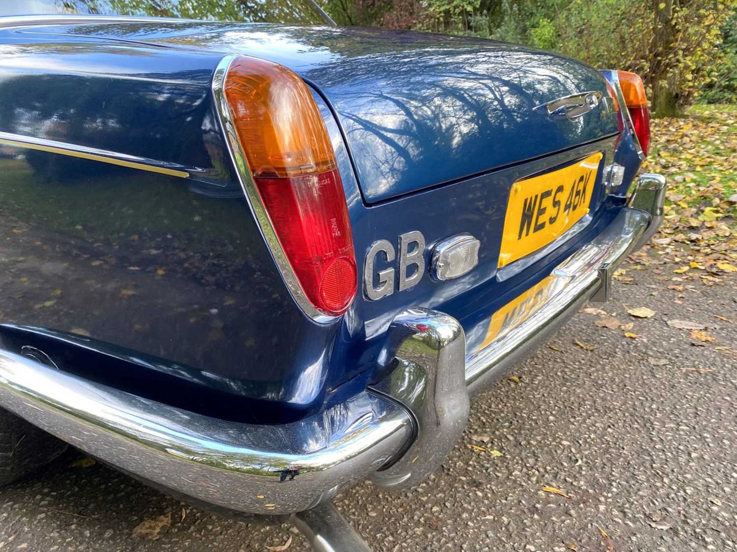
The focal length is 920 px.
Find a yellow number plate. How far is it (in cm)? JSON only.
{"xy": [547, 207], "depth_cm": 162.4}
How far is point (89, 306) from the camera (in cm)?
132.9
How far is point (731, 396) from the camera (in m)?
1.969
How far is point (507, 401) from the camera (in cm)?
196.2
